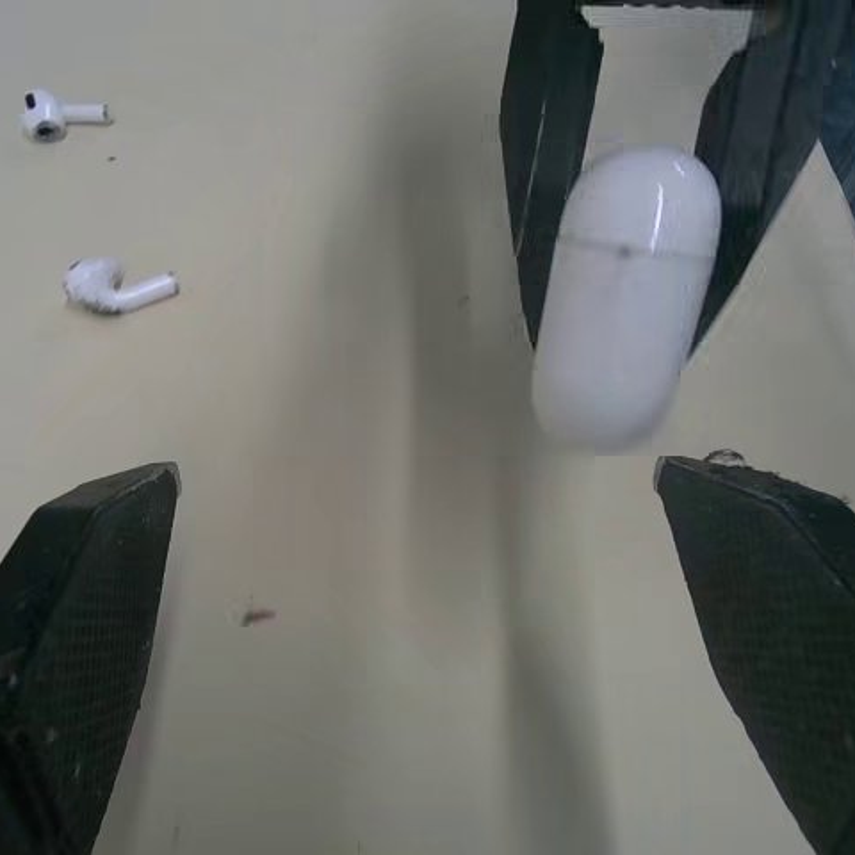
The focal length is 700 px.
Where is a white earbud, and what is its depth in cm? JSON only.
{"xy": [91, 284], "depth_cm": 20.2}
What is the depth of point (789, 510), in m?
0.073
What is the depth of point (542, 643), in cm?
14.3
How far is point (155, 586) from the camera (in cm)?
8.9
